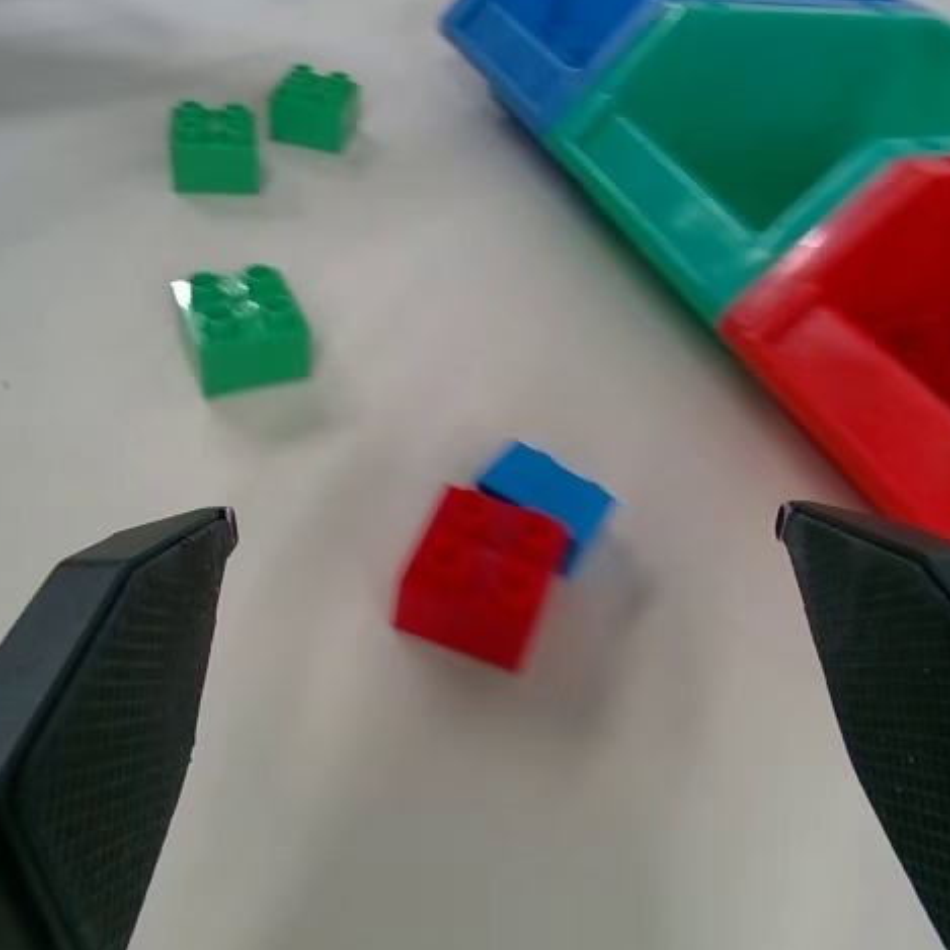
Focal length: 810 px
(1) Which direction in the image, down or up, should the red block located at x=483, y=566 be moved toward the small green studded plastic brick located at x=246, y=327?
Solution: up
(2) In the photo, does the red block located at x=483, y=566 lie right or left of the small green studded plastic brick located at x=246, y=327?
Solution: right
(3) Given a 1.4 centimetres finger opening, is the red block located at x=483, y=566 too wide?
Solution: Yes
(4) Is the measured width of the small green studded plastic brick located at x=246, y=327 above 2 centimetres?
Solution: Yes
